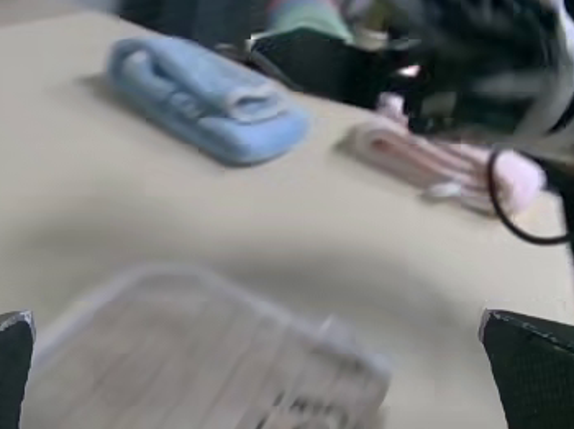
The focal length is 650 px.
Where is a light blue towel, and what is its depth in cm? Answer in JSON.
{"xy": [222, 107], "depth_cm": 52.4}
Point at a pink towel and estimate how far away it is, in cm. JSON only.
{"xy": [448, 169], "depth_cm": 58.4}
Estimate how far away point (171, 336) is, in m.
0.249
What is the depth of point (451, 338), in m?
0.377
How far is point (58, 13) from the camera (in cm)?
76.7
